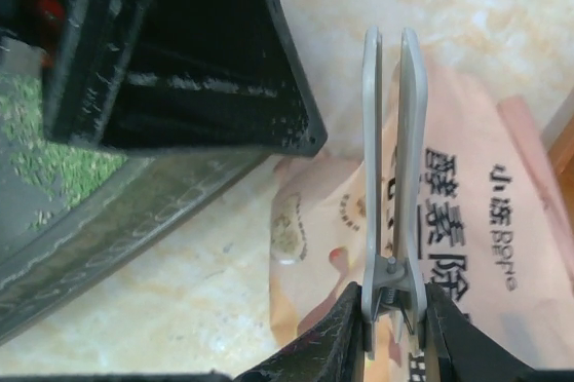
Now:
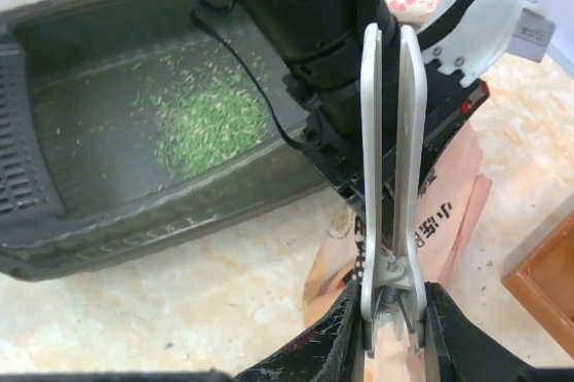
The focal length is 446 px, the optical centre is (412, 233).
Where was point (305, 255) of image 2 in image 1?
[249, 258]
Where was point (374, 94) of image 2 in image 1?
moved
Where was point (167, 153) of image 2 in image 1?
[33, 168]
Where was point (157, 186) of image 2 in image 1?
[36, 215]
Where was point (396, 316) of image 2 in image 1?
moved
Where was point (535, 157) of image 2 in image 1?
[510, 64]
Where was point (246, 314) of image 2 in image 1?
[200, 345]
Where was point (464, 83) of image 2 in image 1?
moved
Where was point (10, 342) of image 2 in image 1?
out of view
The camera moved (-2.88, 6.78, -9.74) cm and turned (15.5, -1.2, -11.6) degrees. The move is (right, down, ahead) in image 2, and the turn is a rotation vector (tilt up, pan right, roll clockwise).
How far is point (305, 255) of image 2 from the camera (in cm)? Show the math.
Match in image 1: (249, 258)
Lens distortion: small
With the camera's turn undone = (249, 258) rotated by (-15.5, 1.2, 11.6) degrees = (239, 348)
Disparity in y = 348 - 255 = 93 px
Pixels from centre = 348 - 233 = 115 px
Depth = (focal length * move down - pixels from centre * move ahead) / disparity = (446 * 6.78 - 115 * (-9.74)) / 93 = (3023.88 - (-1120.1)) / 93 = 4143.98 / 93 = 44.6 cm
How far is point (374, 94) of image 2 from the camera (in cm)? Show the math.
Match in image 1: it moved, so can't triangulate
Depth by eye ≈ 11.8 cm
